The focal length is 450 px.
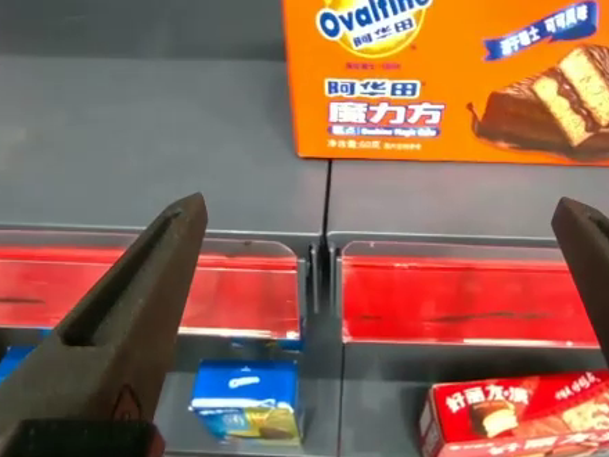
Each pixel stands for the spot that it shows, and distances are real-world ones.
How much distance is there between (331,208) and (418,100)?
6.1 centimetres

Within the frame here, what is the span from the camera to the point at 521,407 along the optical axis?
1.390 ft

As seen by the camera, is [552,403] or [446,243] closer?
[446,243]

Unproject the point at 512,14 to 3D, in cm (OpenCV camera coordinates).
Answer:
(7.9, -8.2, 16.4)

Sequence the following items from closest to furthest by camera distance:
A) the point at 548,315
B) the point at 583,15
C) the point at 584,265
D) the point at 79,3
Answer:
the point at 584,265 < the point at 583,15 < the point at 548,315 < the point at 79,3

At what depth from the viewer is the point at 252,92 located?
248 mm

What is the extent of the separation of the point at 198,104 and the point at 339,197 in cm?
9.7

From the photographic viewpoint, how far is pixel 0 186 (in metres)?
0.219

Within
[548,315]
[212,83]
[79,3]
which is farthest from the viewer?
[79,3]

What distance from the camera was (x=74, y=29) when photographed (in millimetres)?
295

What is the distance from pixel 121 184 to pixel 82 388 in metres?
0.159

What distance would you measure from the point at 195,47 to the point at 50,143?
97 millimetres

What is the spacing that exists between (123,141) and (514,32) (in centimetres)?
18.5

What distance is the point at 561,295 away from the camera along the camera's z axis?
187mm

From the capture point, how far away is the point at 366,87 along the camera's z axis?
0.627 ft

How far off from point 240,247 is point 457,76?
0.116 metres

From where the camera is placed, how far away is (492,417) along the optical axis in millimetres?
421

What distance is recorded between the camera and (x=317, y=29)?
174mm

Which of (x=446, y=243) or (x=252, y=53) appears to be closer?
(x=446, y=243)

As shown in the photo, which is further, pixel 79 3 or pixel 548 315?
pixel 79 3

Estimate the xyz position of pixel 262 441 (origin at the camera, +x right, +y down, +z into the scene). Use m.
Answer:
(-0.044, 0.229, 0.494)

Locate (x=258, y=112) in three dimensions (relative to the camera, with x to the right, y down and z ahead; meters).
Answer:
(-0.023, -0.060, 0.238)

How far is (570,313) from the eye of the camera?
0.192m
